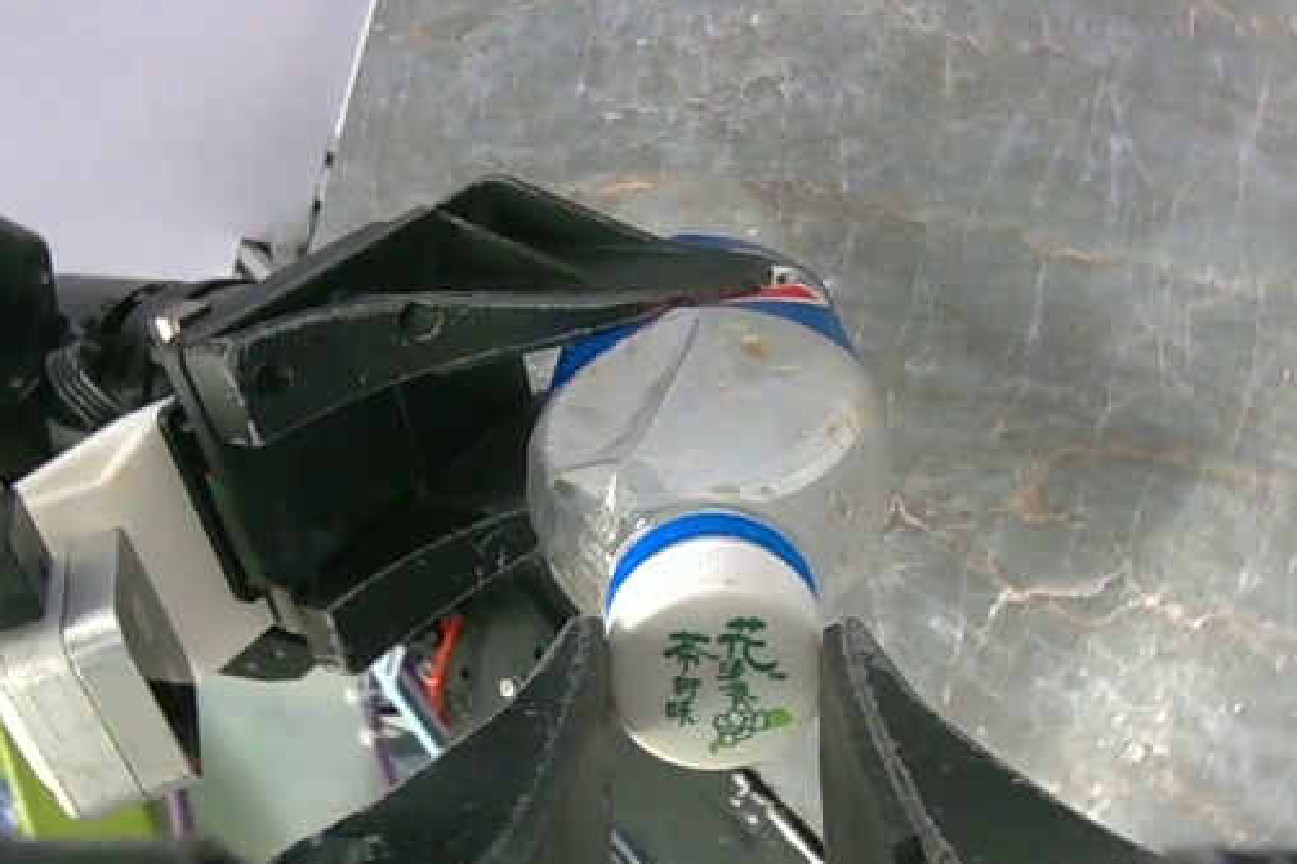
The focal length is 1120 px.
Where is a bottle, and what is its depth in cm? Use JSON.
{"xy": [705, 452], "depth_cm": 18.3}
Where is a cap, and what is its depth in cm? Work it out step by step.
Location: (712, 615)
Opposite edges: (712, 511), (712, 767)
Apparent span = 767 - 511 = 256 px
Real span ≈ 3.5 cm
Distance = focal length * real span / apparent span = 1120 * 3.5 / 256 = 15.3 cm
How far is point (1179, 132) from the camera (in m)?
0.293
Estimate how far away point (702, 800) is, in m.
0.409
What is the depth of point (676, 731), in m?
0.152
